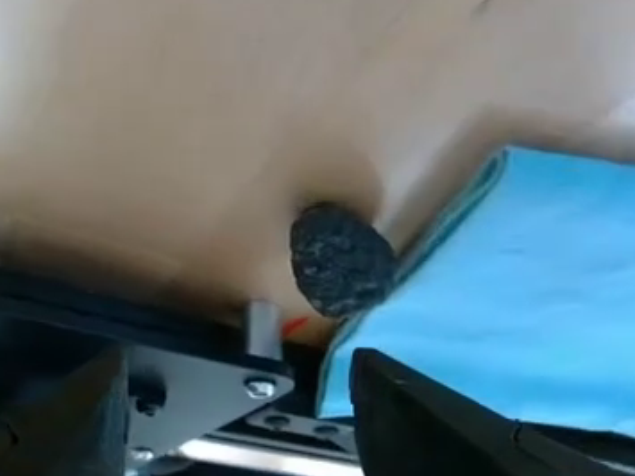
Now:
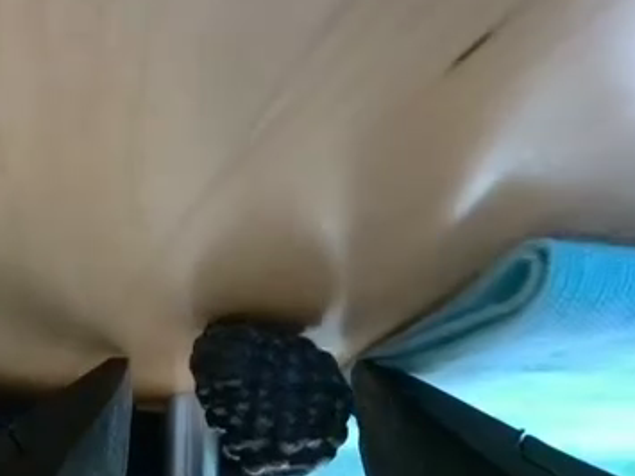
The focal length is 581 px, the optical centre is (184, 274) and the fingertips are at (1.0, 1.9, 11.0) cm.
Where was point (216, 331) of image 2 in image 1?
[309, 214]
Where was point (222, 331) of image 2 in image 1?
[313, 214]
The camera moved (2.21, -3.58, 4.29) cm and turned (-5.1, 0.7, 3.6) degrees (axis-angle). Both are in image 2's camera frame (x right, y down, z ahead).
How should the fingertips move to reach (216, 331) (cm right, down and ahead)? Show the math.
Match in image 1: (309, 214)
Lens distortion: small
With the camera's turn undone = (309, 214) rotated by (5.1, -0.7, -3.6) degrees = (298, 154)
Shift in y = 154 - 331 = -177 px
Pixels from centre = 154 - 274 = -120 px
Depth = (focal length * move down - pixels from centre * move ahead) / shift = (581 * (-3.58) - (-120) * 4.29) / (-177) = (-2079.98 - (-514.8)) / (-177) = -1565.18 / (-177) = 8.8 cm
Right of the camera = (x - centre x) * depth / focal length = (216 - 184) * 8.8 / 581 = 0.5 cm
Down from the camera = (y - centre y) * depth / focal length = (331 - 274) * 8.8 / 581 = 0.9 cm
Offset = (right, down, depth) - fingertips = (0.5, 0.9, 8.8) - (1.0, 1.9, 11.0) = (-0.5, -1.0, -2.2) cm
Between the fingers? maybe
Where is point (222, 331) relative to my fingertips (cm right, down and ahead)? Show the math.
Match in image 1: (313, 214)
Lens distortion: small
With the camera's turn undone = (313, 214) rotated by (5.1, -0.7, -3.6) degrees = (302, 153)
Shift in y = 153 - 331 = -178 px
Pixels from centre = 153 - 274 = -121 px
Depth = (focal length * move down - pixels from centre * move ahead) / shift = (581 * (-3.58) - (-121) * 4.29) / (-178) = (-2079.98 - (-519.09)) / (-178) = -1560.89 / (-178) = 8.8 cm
Right of the camera = (x - centre x) * depth / focal length = (222 - 184) * 8.8 / 581 = 0.6 cm
Down from the camera = (y - centre y) * depth / focal length = (331 - 274) * 8.8 / 581 = 0.9 cm
Offset = (right, down, depth) - fingertips = (0.6, 0.9, 8.8) - (1.0, 1.9, 11.0) = (-0.4, -1.0, -2.2) cm
Between the fingers? maybe
